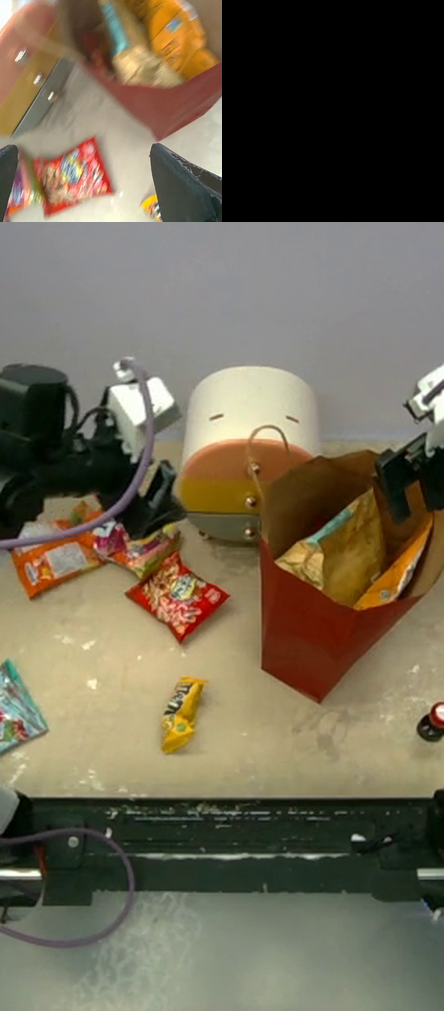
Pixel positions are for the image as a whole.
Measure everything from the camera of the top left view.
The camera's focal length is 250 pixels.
forward reach from fingertips to the red packet located at (x=72, y=175) = 5 in
